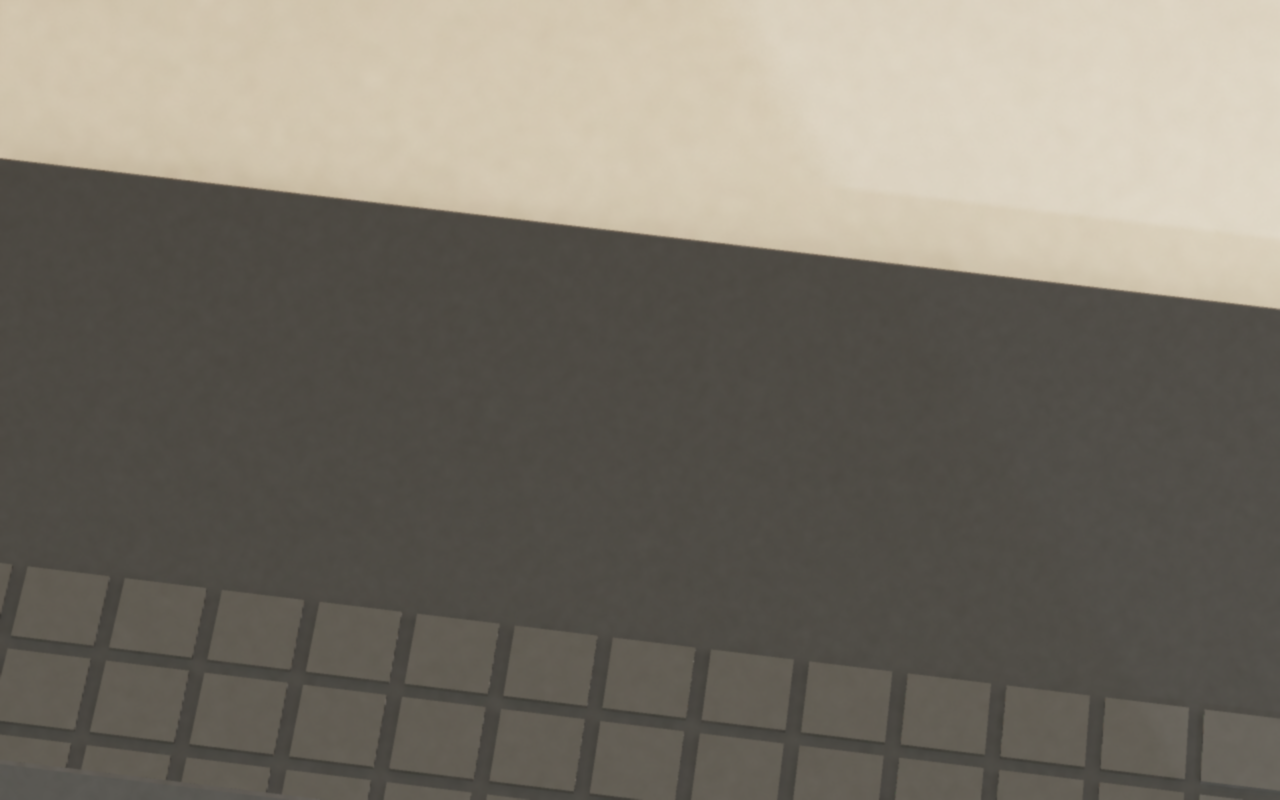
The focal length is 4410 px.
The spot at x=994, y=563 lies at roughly 86.2 cm from the camera.
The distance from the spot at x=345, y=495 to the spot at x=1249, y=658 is 17.9 cm.
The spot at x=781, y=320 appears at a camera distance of 89.5 cm.
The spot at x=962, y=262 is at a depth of 92.0 cm.
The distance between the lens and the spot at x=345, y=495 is 86.6 cm.
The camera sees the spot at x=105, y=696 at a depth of 83.6 cm.
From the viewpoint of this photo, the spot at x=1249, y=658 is 85.1 cm away.
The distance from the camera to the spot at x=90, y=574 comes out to 85.2 cm.
